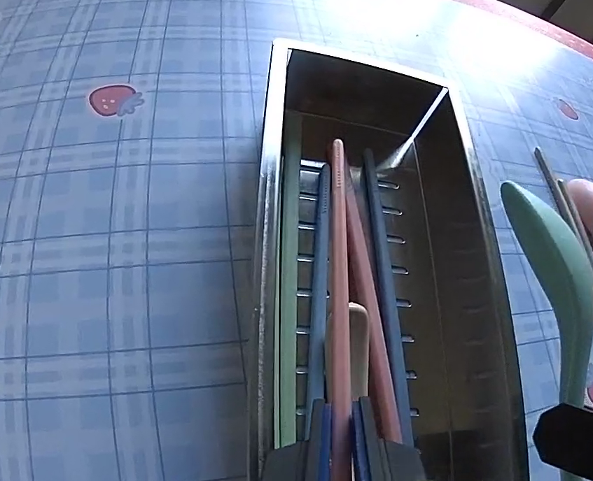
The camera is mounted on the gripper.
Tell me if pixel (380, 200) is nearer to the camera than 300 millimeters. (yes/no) Yes
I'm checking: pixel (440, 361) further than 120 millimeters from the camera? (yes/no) Yes
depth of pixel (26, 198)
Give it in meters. Roughly 0.168 meters.
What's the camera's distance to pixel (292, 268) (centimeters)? Around 17.7 centimeters.
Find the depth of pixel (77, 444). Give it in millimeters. Roughly 127 millimeters from the viewpoint.
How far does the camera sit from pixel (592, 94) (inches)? About 14.3 inches.
